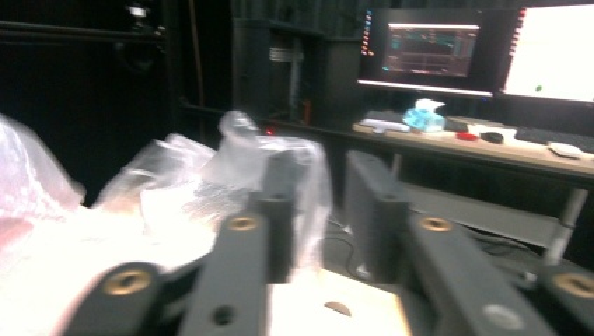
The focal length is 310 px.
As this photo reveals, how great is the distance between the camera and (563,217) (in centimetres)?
129.6

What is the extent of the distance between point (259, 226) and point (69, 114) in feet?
4.10

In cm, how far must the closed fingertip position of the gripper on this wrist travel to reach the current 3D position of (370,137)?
99.7

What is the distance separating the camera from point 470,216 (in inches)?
60.71

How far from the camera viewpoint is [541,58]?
1197mm

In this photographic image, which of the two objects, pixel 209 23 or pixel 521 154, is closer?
pixel 521 154

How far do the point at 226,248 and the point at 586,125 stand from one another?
1.67m

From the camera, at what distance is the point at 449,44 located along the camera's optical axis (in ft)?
4.43

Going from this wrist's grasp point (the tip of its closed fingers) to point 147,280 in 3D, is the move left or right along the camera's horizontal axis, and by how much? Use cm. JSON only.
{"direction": "left", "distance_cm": 3.6}

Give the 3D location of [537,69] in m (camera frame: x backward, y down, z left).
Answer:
(-1.212, -0.395, -0.966)

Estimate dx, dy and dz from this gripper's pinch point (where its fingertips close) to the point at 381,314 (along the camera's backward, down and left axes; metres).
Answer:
(-0.327, 0.206, -0.115)

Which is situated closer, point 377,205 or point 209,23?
point 377,205

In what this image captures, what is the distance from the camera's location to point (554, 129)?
1287 mm

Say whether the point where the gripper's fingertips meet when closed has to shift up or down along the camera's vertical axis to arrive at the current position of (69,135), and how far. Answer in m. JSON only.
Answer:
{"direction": "up", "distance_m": 0.120}

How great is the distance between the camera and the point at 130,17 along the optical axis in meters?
1.20

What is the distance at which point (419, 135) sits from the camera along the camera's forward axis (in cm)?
114.7

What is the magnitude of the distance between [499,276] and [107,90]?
4.488 feet

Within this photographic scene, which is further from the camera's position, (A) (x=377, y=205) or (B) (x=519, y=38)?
(B) (x=519, y=38)

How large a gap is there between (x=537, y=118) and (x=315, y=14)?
4.539 ft

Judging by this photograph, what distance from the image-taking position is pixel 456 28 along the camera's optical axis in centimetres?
132.5

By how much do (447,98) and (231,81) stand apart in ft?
3.50

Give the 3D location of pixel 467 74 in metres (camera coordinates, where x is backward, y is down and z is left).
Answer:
(-1.352, -0.415, -0.763)

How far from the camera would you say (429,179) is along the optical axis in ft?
5.27

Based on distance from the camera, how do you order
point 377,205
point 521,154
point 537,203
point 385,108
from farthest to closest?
point 385,108
point 537,203
point 521,154
point 377,205

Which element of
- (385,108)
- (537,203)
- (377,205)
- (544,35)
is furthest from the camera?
(385,108)

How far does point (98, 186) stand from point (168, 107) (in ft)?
1.53

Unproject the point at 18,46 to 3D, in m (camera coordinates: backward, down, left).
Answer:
(-0.883, -0.353, 0.808)
